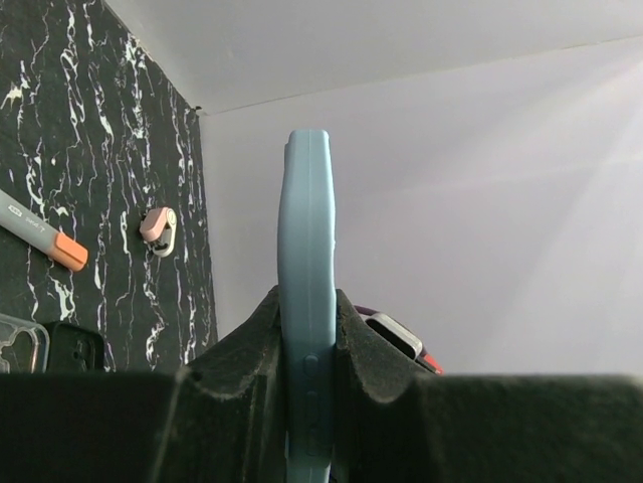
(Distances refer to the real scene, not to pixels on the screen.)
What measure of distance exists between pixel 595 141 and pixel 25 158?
864 mm

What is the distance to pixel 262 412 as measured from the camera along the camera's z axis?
0.218 ft

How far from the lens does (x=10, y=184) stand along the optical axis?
350 millimetres

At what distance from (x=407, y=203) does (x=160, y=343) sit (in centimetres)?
48.9

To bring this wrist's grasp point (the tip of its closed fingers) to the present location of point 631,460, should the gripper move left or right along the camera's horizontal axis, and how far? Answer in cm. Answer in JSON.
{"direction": "right", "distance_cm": 2.6}

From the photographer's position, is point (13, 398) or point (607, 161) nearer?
point (13, 398)

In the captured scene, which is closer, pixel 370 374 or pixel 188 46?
pixel 370 374

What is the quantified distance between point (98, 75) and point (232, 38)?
0.822ft

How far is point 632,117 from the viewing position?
0.78m

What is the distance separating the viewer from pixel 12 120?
1.191 feet

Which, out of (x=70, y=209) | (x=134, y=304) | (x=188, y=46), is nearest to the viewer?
(x=70, y=209)

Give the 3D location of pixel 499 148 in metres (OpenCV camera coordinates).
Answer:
(0.329, -0.171, 0.805)

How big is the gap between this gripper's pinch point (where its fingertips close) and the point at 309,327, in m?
0.05

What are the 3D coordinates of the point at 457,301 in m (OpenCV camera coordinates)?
(0.239, 0.105, 0.765)

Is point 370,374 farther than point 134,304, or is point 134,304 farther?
point 134,304

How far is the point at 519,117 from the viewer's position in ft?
2.66

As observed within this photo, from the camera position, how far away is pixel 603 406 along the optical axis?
0.106 feet

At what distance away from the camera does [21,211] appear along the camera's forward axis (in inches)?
13.31

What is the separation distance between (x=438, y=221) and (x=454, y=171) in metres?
0.10

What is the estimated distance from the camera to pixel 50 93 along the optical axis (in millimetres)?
420

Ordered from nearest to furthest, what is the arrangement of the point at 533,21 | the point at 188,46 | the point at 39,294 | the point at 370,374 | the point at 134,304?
the point at 370,374, the point at 39,294, the point at 134,304, the point at 188,46, the point at 533,21

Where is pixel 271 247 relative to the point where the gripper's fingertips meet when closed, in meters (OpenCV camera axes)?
(-0.090, -0.009, 0.679)

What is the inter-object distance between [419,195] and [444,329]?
0.24 meters

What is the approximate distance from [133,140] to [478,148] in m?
0.59

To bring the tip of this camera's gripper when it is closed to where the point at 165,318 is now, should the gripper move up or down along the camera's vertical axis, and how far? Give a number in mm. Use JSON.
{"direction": "down", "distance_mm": 84}

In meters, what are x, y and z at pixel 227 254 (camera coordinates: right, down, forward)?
(-0.181, 0.024, 0.835)

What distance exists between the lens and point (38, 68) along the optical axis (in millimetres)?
407
